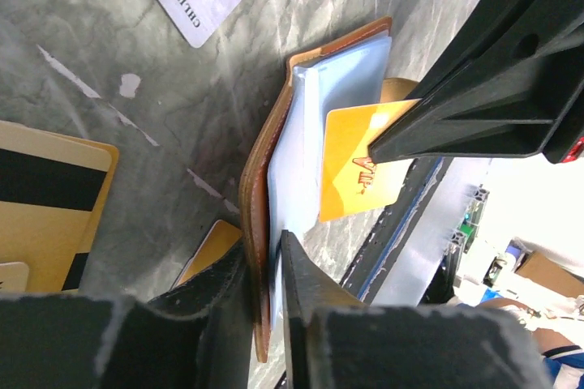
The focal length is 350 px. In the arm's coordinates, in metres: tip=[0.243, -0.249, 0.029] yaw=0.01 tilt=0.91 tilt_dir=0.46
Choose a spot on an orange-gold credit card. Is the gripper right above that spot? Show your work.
Orange-gold credit card: at (352, 162)
Where the gripper would land: (234, 217)
Offset right in the picture ≈ 0.063 m
Offset up in the picture ≈ 0.012 m
Picture right, in the arm's axes = (cos(yaw), sin(yaw)) = (cos(0.01), sin(0.01)) = (1.000, 0.010)
Picture up, in the arm's axes = (-sin(yaw), cos(yaw)) = (-0.010, 1.000)
Move = offset right × picture right + offset up × picture up = 0.063 × (1.000, 0.010) + 0.012 × (-0.010, 1.000) = (0.063, 0.013) m
New position = tip + move = (0.243, -0.249) + (0.063, 0.013) = (0.306, -0.236) m
Distance to move = √(0.063² + 0.013²) = 0.064 m
Lined up (within 0.02 m)? 0.064 ≥ 0.02, so no
